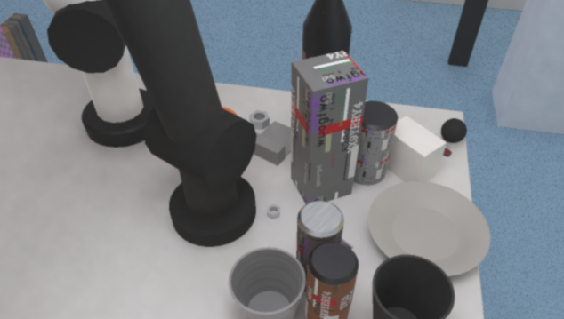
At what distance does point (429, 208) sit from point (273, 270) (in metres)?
0.27

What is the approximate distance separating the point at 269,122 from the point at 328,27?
0.22 m

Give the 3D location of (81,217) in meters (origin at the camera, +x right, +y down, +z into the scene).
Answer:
(-0.297, 0.086, 0.695)

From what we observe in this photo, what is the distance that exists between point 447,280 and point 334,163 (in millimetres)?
228

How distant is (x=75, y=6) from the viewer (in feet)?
2.13

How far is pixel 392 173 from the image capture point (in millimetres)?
754

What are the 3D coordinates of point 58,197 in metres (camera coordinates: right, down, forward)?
(-0.344, 0.059, 0.724)

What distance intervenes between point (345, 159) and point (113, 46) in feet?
1.22

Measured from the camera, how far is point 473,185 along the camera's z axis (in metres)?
1.65

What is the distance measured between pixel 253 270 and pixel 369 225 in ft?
0.60

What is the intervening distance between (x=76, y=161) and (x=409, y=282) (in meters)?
0.56

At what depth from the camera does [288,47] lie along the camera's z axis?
7.612 feet

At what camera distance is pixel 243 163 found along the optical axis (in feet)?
1.97

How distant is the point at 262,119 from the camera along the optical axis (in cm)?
83.0

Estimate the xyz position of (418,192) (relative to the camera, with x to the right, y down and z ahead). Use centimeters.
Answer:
(20.9, 5.0, 70.4)

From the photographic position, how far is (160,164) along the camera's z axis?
77.4 centimetres

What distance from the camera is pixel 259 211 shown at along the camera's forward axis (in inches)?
27.57

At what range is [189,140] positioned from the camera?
540 mm
